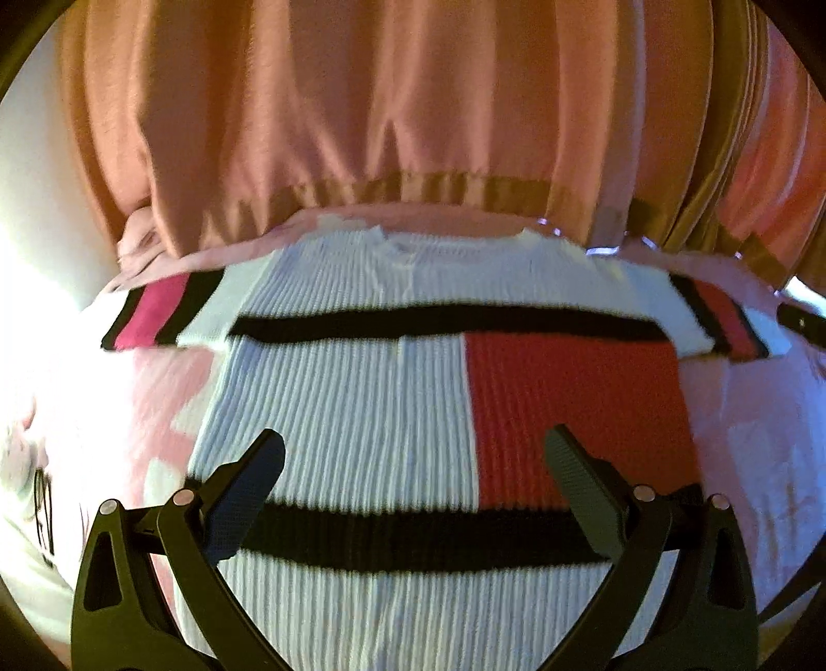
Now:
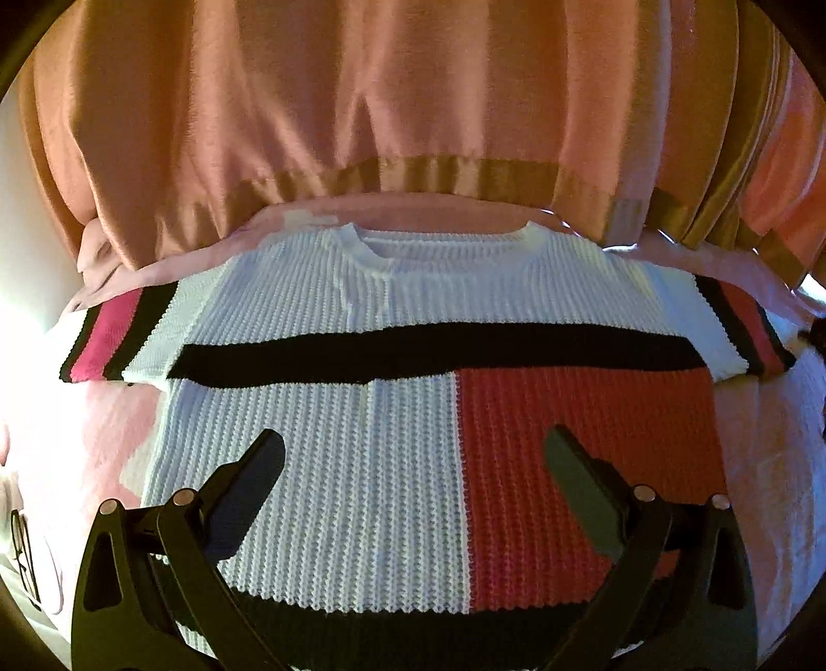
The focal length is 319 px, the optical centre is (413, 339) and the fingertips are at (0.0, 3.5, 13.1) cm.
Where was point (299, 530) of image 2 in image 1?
[344, 443]
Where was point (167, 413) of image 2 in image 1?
[226, 365]
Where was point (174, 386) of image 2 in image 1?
[234, 344]
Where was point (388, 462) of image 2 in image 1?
[414, 395]
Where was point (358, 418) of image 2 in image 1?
[391, 367]
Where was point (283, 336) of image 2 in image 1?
[327, 310]
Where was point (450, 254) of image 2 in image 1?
[460, 252]
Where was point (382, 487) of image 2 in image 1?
[410, 412]
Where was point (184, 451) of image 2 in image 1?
[242, 393]
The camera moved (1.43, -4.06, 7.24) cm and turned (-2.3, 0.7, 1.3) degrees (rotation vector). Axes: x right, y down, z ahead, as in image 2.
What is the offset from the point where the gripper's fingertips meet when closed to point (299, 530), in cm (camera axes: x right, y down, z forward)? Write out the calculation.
Same point in image 1: (344, 443)
Lens distortion: too large to triangulate
Depth ≈ 15.5 cm
Right of the camera ≈ -6.7 cm
Down from the camera ≈ 11.2 cm
From the fingertips = (right, down, depth) − fingertips = (-6.7, 11.2, 15.5) − (0.0, 3.5, 13.1) = (-6.7, 7.7, 2.4) cm
Would closing now pinch that exact spot? no
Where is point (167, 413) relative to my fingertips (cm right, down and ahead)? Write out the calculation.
Same point in image 1: (226, 365)
Lens distortion: too large to triangulate
Depth ≈ 19.2 cm
Right of the camera ≈ -19.5 cm
Down from the camera ≈ 5.9 cm
From the fingertips = (right, down, depth) − fingertips = (-19.5, 5.9, 19.2) − (0.0, 3.5, 13.1) = (-19.5, 2.4, 6.1) cm
Would closing now pinch that exact spot? no
